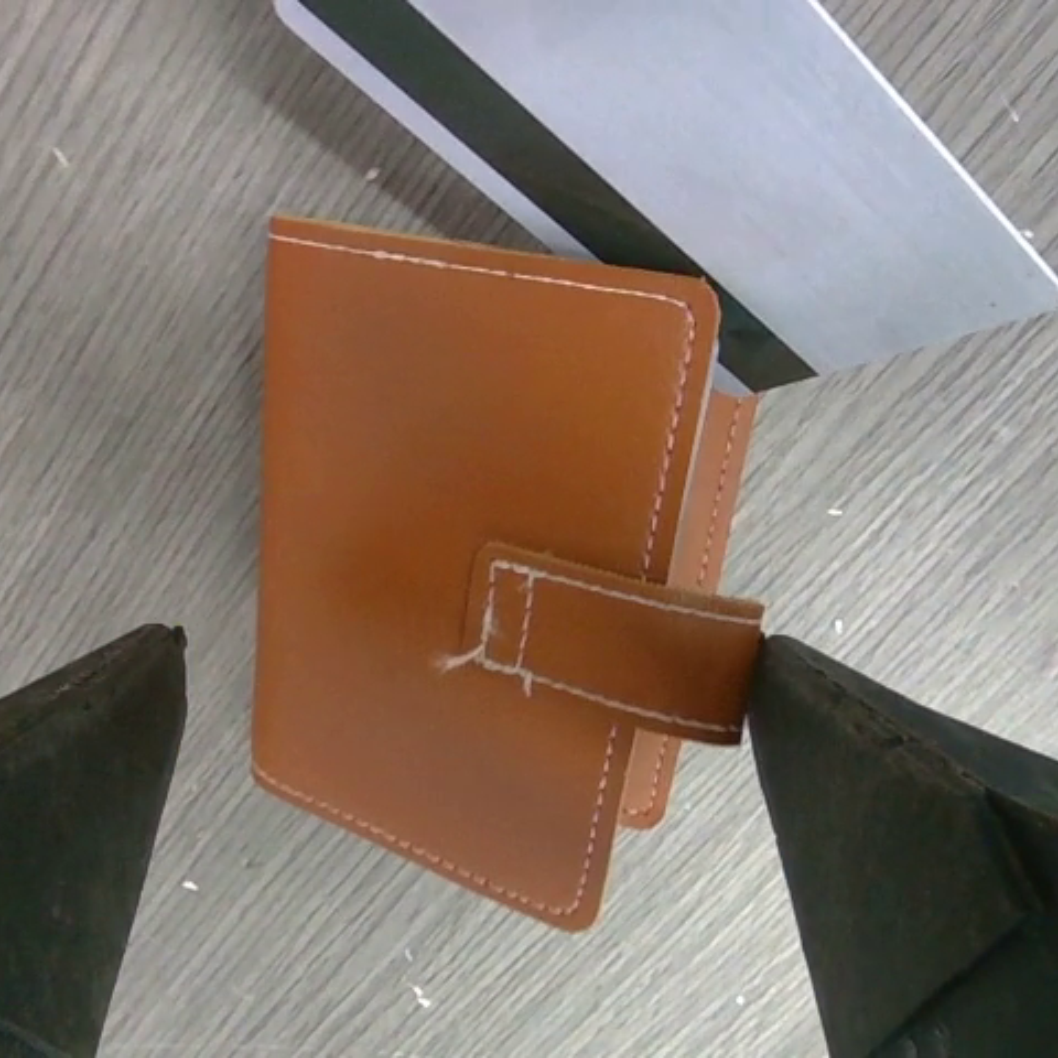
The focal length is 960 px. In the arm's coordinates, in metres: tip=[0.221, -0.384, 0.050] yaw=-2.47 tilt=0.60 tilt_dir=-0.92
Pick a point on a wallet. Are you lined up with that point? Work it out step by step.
Wallet: at (510, 644)
Where the gripper would land if it went straight down: (464, 649)
Gap right in the image ~ 0.007 m
Gap up in the image ~ 0.004 m
Image right, in the arm's axes = (cos(yaw), sin(yaw)) = (cos(-2.47), sin(-2.47)) = (-0.783, -0.622)
Image up, in the arm's axes = (-sin(yaw), cos(yaw)) = (0.622, -0.783)
Move = gap right * image right + gap up * image up = 0.007 * (-0.783, -0.622) + 0.004 * (0.622, -0.783) = (-0.003, -0.007) m
Target = tip + move = (0.221, -0.384) + (-0.003, -0.007) = (0.218, -0.391) m
Distance to move = sqrt((-0.003)**2 + (-0.007)**2) = 0.008 m
Lined up (within 0.02 m)? 0.008 < 0.02, so yes
